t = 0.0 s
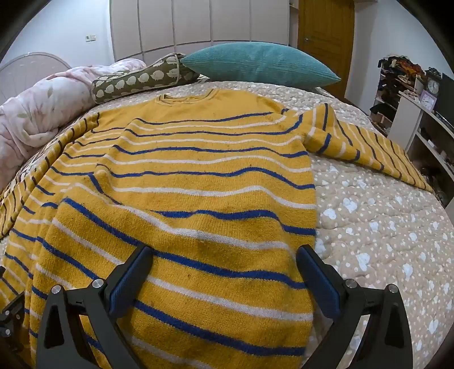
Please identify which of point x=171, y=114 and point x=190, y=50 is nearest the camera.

point x=171, y=114

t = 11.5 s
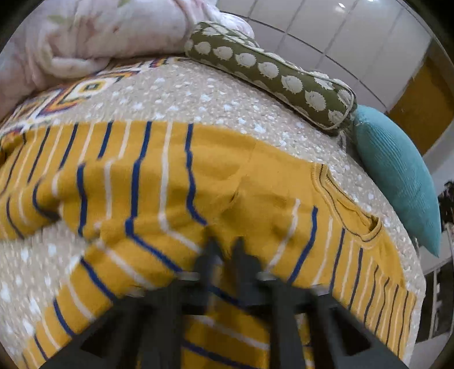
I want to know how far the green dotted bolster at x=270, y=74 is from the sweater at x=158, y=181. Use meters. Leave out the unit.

0.296

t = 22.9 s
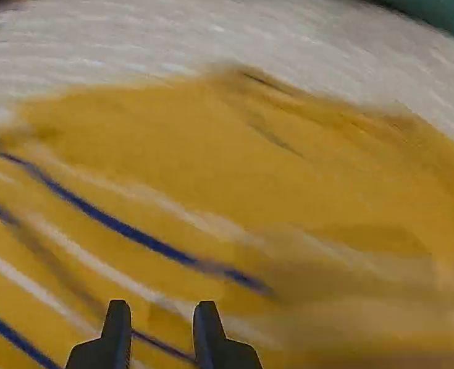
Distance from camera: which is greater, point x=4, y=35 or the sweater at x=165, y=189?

point x=4, y=35

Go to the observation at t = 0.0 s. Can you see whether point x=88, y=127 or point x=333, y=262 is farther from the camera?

point x=88, y=127

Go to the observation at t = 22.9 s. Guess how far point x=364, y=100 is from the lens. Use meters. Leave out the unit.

0.280

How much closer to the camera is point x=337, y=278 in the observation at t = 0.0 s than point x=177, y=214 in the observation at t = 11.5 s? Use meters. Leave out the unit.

0.052

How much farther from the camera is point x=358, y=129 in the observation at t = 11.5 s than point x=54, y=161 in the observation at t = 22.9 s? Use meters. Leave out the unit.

0.053

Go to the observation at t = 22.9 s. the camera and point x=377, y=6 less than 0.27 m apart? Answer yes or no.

no

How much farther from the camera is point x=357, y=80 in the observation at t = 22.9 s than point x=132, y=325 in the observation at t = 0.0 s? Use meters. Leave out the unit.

0.233

